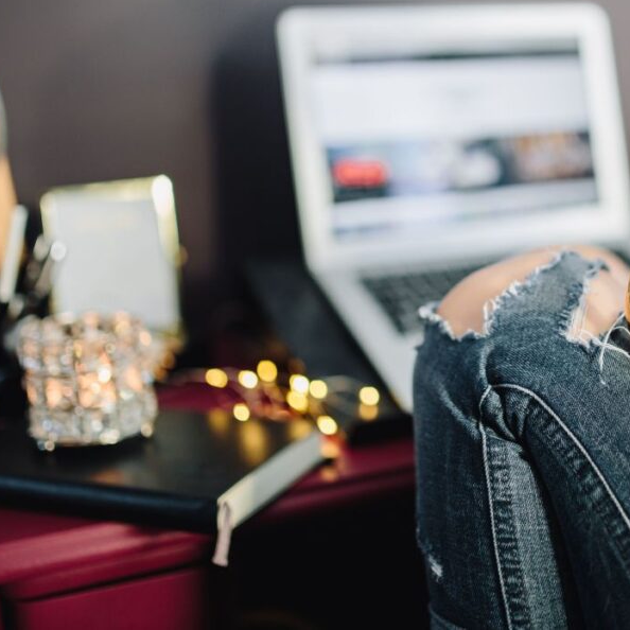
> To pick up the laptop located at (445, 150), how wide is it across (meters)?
0.340 m.
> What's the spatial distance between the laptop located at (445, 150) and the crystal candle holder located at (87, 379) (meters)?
0.466 m.
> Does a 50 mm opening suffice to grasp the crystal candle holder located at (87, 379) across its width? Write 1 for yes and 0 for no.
0
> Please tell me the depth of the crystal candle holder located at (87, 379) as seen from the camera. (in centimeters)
80.6 cm.
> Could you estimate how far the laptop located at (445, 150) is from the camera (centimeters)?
117.5 cm.
